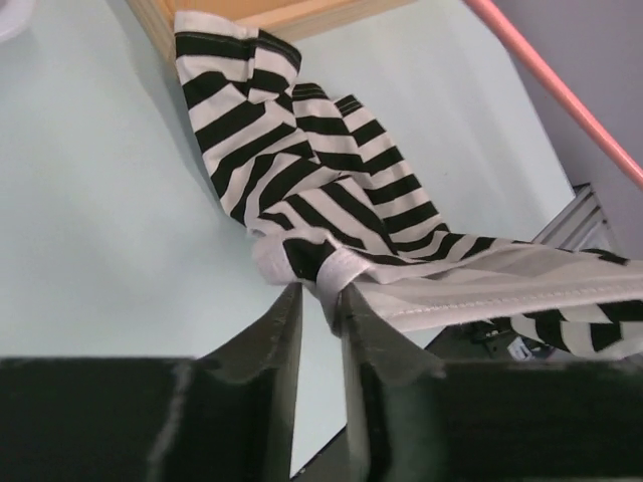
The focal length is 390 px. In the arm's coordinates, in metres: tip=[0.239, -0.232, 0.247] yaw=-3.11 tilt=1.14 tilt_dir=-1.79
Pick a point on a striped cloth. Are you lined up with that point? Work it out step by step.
Striped cloth: at (306, 170)
Where the gripper would land if lowered straight down: (199, 309)
Offset right in the picture ≈ 0.085 m
Offset up in the picture ≈ 0.133 m
Picture right, in the arm's axes = (cos(yaw), sin(yaw)) = (cos(-3.11), sin(-3.11)) = (-1.000, -0.032)
Picture up, in the arm's axes = (-sin(yaw), cos(yaw)) = (0.032, -1.000)
Move = offset right × picture right + offset up × picture up = 0.085 × (-1.000, -0.032) + 0.133 × (0.032, -1.000) = (-0.081, -0.136) m
Goal = tip + move = (0.239, -0.232) + (-0.081, -0.136) = (0.158, -0.368) m
Length of the move = √((-0.081)² + (-0.136)²) = 0.158 m
Lined up (within 0.02 m)? 0.158 ≥ 0.02, so no
